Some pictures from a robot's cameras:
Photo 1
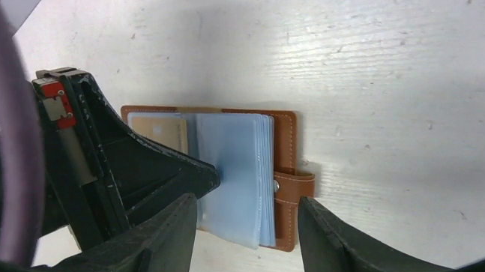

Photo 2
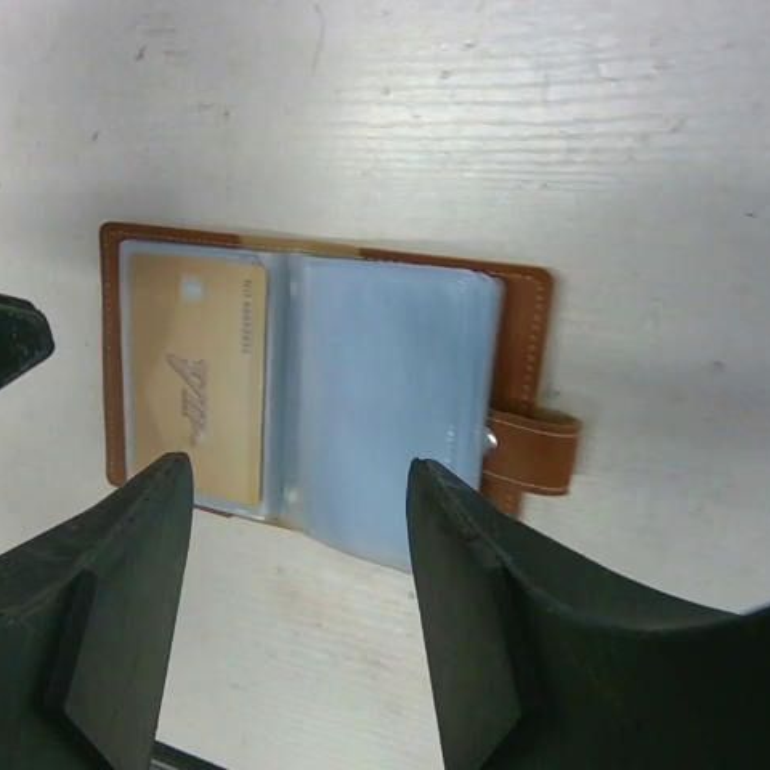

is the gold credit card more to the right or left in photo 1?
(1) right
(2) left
2
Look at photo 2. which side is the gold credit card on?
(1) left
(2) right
1
